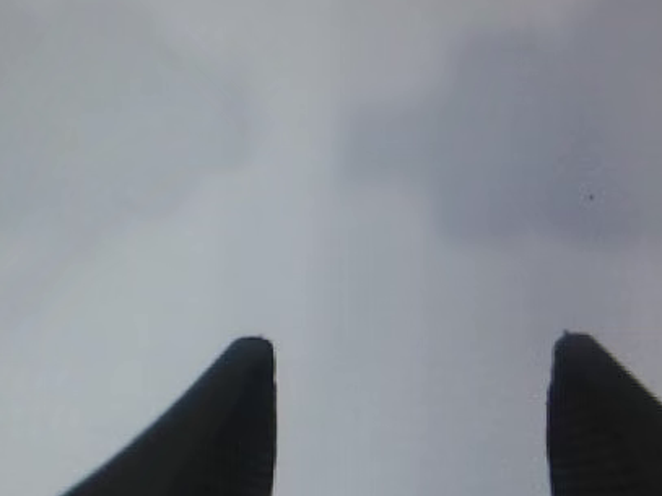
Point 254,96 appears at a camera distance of 23.7 cm.
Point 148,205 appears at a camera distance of 23.9 cm.
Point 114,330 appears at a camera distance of 24.1 cm.
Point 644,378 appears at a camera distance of 24.7 cm.
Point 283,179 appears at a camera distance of 24.0 cm.
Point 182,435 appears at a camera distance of 9.2 cm.
